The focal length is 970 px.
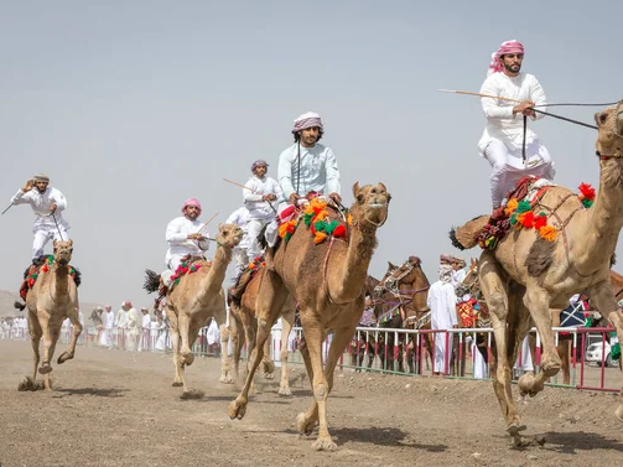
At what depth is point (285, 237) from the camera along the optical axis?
1080cm

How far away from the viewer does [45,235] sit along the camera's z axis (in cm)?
1823

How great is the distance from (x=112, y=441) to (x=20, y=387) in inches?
285

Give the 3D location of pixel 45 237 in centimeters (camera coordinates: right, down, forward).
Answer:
(-500, 7, 1825)

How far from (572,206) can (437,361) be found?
9470 mm

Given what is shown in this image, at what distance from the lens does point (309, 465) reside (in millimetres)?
8103

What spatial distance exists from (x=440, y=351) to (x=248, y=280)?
416 centimetres

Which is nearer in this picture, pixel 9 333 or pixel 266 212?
pixel 266 212

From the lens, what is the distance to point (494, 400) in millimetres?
14430

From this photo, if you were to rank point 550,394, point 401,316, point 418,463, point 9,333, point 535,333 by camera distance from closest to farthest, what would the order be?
point 418,463 < point 550,394 < point 535,333 < point 401,316 < point 9,333

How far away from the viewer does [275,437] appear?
32.6ft

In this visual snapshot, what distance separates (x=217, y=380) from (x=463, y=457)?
11.6m

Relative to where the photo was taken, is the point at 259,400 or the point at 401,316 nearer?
the point at 259,400

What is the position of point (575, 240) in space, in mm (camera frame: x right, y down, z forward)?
(2429, 68, 8879)

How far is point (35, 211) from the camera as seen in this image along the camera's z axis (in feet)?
60.1

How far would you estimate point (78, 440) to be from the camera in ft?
31.1

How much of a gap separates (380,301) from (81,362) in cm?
1031

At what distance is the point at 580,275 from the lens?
8.93 metres

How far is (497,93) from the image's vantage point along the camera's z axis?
10993mm

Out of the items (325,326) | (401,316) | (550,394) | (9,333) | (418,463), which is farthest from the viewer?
(9,333)

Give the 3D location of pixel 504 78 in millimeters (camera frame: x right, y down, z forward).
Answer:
(2211, -1772, 11047)

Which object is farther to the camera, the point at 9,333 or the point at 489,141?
the point at 9,333

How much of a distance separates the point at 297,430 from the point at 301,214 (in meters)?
2.36
